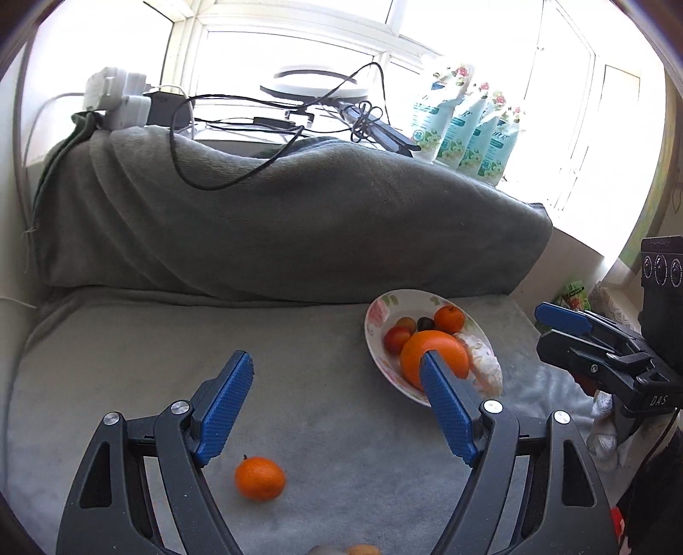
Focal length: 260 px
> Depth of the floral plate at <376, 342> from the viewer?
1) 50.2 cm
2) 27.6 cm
2
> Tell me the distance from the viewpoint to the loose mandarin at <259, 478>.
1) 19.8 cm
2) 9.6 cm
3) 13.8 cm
3
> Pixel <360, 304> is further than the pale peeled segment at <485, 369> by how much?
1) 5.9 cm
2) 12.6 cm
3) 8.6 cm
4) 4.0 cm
2
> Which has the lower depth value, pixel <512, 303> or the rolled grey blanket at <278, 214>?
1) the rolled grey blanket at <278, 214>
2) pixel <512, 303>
1
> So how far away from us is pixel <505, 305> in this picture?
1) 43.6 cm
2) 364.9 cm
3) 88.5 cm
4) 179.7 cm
1
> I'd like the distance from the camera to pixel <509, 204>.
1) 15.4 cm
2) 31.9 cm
2
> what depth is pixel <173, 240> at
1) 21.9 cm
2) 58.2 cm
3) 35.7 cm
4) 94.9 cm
1
